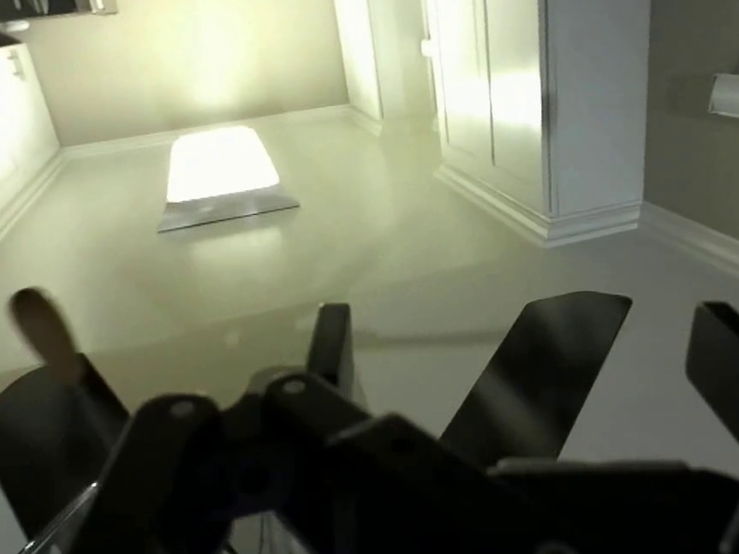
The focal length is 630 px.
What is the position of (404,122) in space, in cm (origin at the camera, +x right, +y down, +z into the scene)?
(20.5, -89.1, 361.0)

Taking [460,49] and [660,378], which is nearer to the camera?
[660,378]

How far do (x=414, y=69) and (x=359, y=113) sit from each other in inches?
24.97

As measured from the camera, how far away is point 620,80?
5.603 feet

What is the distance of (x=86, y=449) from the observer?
0.731m

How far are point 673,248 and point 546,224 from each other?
1.163ft

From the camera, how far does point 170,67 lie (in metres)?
3.913

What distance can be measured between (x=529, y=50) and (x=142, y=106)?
294.1 centimetres

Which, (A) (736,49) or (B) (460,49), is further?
(B) (460,49)

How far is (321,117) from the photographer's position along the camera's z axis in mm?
4139

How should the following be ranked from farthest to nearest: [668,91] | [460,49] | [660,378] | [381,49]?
1. [381,49]
2. [460,49]
3. [668,91]
4. [660,378]

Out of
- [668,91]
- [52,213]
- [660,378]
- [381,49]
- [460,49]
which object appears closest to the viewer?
[660,378]

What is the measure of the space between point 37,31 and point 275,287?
2.867m

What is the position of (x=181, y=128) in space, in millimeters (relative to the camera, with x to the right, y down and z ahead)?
(-1182, -947, 4054)

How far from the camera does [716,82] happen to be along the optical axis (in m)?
1.487

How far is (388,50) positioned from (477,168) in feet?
4.918

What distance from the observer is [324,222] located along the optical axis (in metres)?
2.267

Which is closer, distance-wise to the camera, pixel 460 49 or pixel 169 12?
pixel 460 49

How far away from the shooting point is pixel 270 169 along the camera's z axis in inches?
108.10

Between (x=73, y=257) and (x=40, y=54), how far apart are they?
82.60 inches

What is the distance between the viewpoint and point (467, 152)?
232.9 centimetres

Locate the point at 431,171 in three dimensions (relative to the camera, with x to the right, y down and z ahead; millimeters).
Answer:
(270, -458, 2712)

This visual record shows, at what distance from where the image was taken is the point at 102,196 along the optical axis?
2.993 metres
